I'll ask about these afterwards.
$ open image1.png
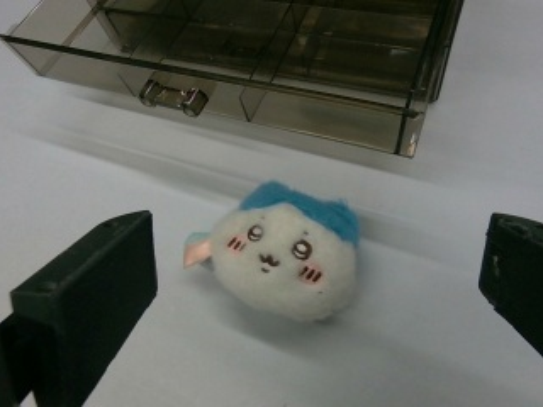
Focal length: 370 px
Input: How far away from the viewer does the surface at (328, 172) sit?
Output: 20.0 centimetres
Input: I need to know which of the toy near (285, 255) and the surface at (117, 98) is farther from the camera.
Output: the surface at (117, 98)
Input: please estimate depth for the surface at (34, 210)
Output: 22.0 centimetres
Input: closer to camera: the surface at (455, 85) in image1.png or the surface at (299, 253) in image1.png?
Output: the surface at (299, 253) in image1.png
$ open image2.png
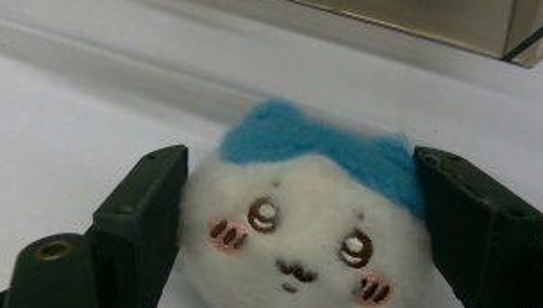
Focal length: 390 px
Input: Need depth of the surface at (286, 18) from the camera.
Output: 13.9 centimetres
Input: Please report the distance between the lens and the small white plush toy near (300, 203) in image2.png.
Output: 7.2 centimetres
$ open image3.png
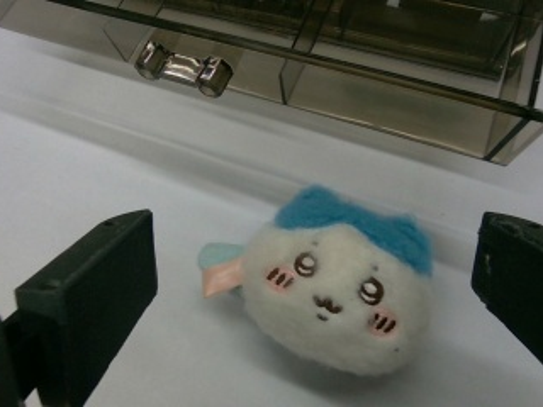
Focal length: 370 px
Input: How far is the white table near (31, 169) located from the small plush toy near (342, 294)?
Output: 16.0 centimetres
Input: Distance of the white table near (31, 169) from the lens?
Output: 17.9 centimetres
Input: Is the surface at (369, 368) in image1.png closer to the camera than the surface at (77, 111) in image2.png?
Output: nope
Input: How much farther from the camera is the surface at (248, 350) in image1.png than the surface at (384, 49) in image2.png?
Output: 2.5 centimetres
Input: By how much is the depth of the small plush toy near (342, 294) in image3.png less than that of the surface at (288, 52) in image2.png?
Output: 2.8 centimetres
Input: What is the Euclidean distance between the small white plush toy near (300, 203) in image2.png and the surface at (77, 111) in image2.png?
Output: 9.3 centimetres
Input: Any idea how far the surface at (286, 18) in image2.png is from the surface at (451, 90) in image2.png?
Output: 6.2 centimetres
